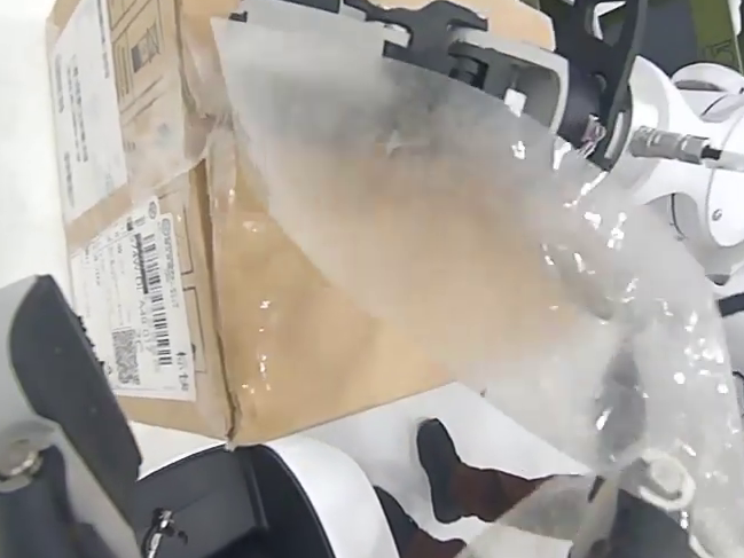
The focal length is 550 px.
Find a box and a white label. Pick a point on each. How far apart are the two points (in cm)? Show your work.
Box: at (214, 327), depth ~ 20.1 cm
White label: at (127, 273), depth ~ 25.0 cm
Offset across the image ~ 5.7 cm
Depth offset = 25.0 - 20.1 = 4.9 cm
Total distance = sqrt(offset across the image**2 + depth offset**2) = sqrt(5.7**2 + 4.9**2) = 7.5 cm
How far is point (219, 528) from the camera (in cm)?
78.3
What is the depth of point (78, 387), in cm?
9.9
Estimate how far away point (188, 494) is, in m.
0.755
